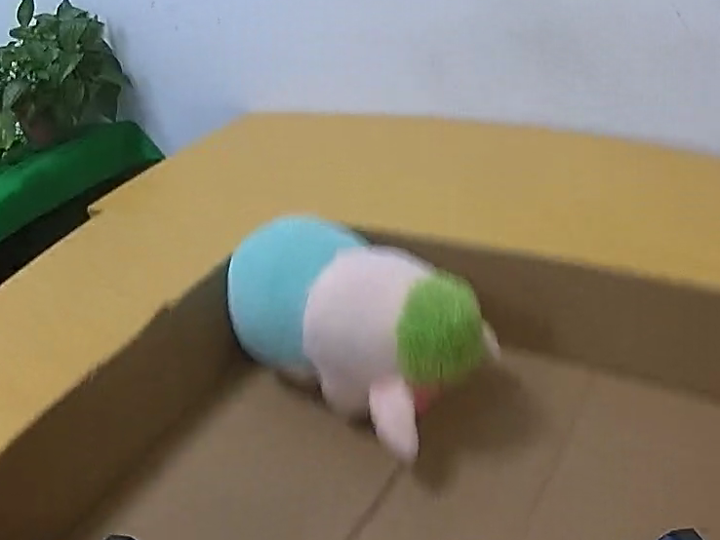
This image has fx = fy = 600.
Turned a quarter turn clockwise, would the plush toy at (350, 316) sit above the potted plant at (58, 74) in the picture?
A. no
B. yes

A

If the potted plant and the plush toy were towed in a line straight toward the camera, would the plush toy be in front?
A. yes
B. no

A

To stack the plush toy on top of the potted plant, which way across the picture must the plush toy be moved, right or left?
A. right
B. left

B

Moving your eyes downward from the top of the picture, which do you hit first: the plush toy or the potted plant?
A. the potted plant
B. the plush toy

A

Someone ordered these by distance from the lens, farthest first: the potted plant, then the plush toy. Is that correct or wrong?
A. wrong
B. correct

B

